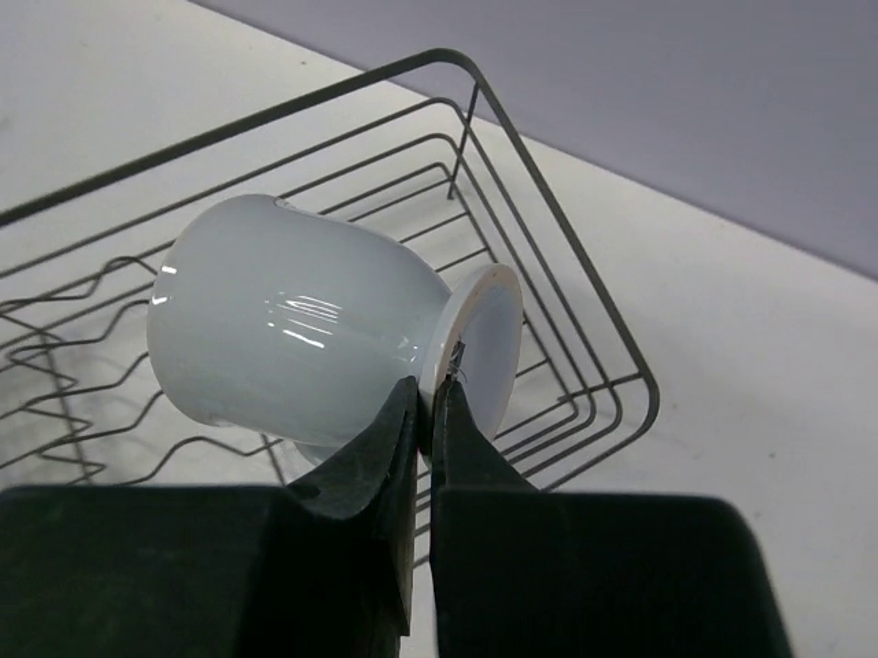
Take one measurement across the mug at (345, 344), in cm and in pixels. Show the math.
Actual size ≈ 12.4 cm
Edge pixels: (154, 288), (509, 393)
Size in pixels = √((509 - 154)² + (393 - 288)²) = 370 px
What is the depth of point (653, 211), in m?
0.42
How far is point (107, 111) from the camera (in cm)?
42.7
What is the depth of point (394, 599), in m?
0.07
